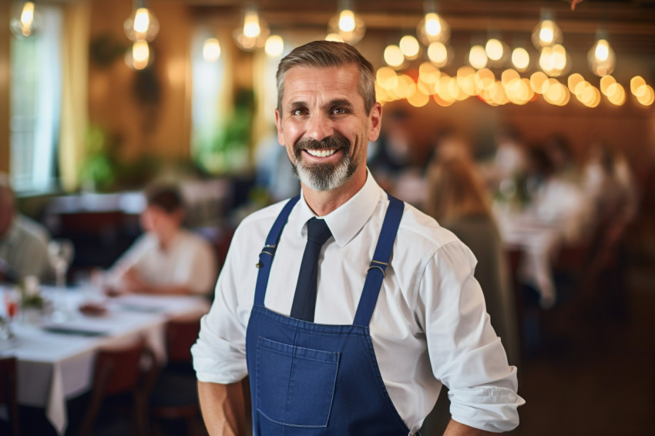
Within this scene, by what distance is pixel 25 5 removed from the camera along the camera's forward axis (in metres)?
3.53

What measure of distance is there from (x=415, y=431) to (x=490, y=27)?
32.2 feet

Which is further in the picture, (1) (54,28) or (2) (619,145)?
(2) (619,145)

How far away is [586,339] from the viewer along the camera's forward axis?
6.70m

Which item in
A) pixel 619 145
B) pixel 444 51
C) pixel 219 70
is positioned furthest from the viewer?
pixel 619 145

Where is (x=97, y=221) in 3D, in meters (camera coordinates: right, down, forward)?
(-2.67, 0.04, 8.25)

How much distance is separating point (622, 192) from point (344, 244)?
7.48m

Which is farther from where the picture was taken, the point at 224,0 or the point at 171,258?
the point at 224,0

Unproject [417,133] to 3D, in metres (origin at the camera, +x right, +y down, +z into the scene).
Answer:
(2.20, -2.07, 17.44)

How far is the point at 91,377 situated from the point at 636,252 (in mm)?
9972

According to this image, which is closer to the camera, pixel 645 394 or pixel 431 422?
pixel 431 422

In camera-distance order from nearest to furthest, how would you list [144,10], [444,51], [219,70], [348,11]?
[144,10] → [348,11] → [444,51] → [219,70]

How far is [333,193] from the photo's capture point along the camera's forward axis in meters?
1.75

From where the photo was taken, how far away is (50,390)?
297 cm

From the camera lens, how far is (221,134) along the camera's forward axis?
13.1m

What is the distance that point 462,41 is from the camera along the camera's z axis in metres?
14.5

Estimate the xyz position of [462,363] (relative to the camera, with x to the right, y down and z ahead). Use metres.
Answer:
(0.29, 0.31, 1.51)

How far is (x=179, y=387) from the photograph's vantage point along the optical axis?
367cm

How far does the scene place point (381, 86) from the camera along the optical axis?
13.5 m

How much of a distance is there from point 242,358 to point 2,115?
702 centimetres

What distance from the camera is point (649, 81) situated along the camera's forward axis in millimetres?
16328

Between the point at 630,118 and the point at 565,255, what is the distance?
39.3ft

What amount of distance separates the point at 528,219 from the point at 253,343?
6166mm
